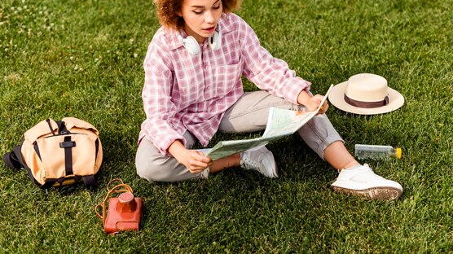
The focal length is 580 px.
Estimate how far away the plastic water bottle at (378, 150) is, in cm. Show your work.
Edge pixels: (354, 151), (401, 153)
Real span ≈ 33.8 cm
Span in the image = √((401 − 354)² + (153 − 151)²) = 47 px
Depth = focal length × real span ÷ span in the image = 580 × 33.8 ÷ 47 = 417.1 cm
